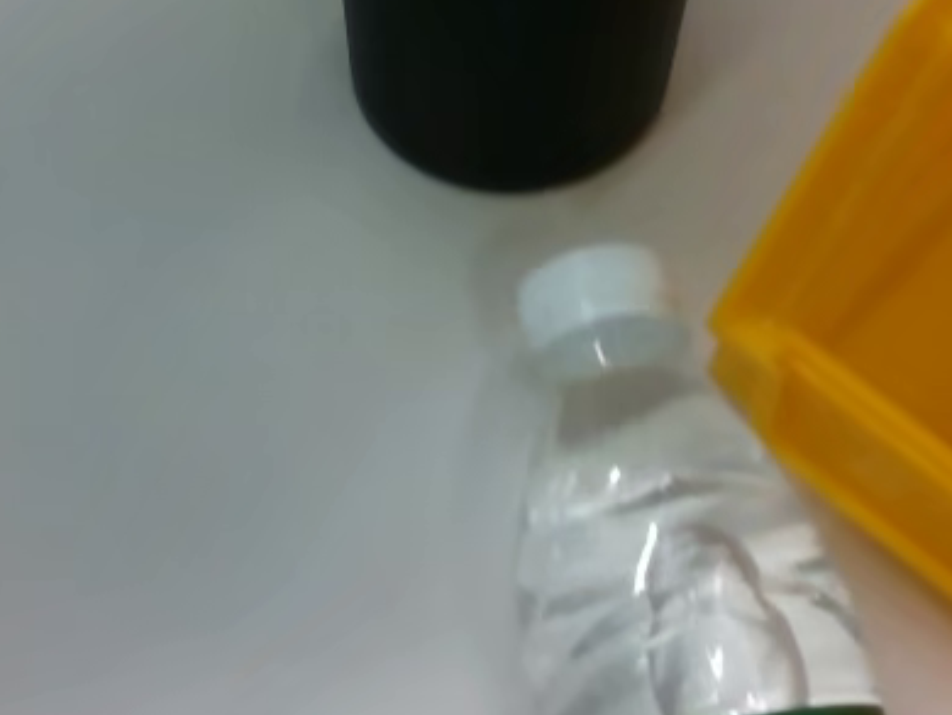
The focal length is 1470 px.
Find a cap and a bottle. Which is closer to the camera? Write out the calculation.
Cap: pixel (599, 308), depth ≈ 29.2 cm
Bottle: pixel (692, 650), depth ≈ 25.3 cm
Comparison: 25.3 < 29.2
Answer: bottle
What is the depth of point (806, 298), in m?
0.282
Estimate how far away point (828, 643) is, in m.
0.255
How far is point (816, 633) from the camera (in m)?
0.255
